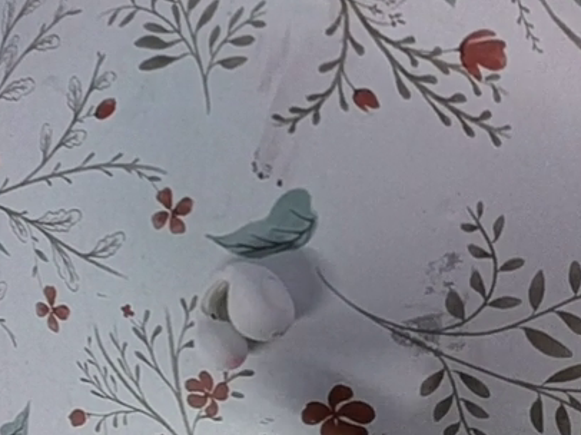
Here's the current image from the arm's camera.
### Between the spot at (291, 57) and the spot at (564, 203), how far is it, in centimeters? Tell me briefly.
Measured point to point, the spot at (564, 203) and the spot at (291, 57) are 7.4 centimeters apart.

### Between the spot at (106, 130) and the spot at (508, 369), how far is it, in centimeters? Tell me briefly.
Measured point to point, the spot at (508, 369) and the spot at (106, 130) are 12.5 centimeters apart.

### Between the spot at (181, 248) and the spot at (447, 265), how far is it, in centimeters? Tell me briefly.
Measured point to point, the spot at (447, 265) and the spot at (181, 248) are 6.7 centimeters apart.

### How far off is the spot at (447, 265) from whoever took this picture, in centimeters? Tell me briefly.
In this image, the depth of the spot at (447, 265) is roughly 10.7 centimeters.

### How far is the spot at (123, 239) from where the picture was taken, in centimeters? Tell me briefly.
The spot at (123, 239) lies at roughly 13.2 centimeters from the camera.

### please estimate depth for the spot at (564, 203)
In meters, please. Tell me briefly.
The distance between the lens and the spot at (564, 203) is 0.099 meters.

